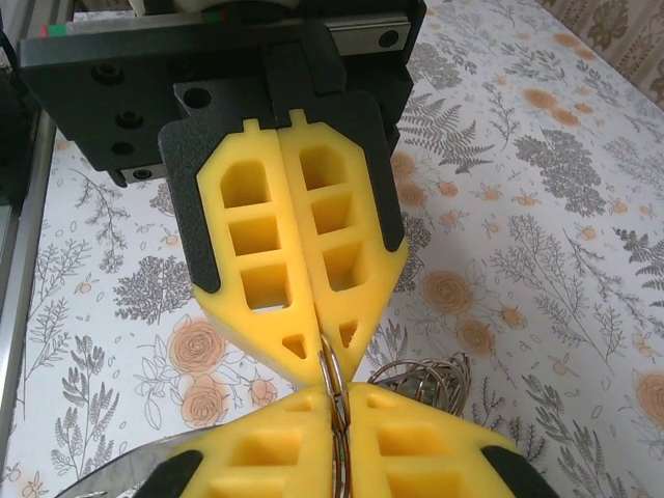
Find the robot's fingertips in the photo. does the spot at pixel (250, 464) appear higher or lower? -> The spot at pixel (250, 464) is lower in the photo.
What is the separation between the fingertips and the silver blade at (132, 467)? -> The gap is 20.3 cm.
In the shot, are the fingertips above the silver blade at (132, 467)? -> Yes.
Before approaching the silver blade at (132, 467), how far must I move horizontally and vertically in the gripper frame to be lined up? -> Shift 11.8 cm to the left and 14.0 cm down.
